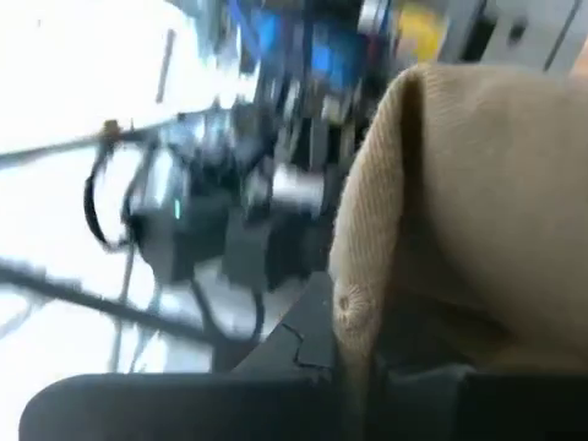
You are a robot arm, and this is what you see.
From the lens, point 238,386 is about 35 mm away.
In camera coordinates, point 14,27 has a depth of 2325 mm.
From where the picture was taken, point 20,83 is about 2463 mm away.
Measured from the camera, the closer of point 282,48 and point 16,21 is point 282,48.
